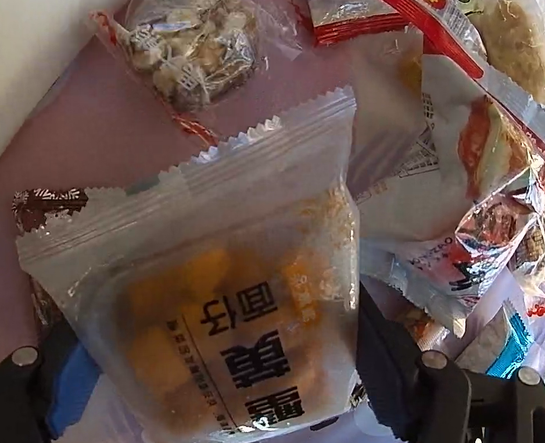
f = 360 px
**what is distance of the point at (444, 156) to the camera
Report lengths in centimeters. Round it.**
The depth is 12cm.

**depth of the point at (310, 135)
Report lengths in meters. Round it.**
0.09m.

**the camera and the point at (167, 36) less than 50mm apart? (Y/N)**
N

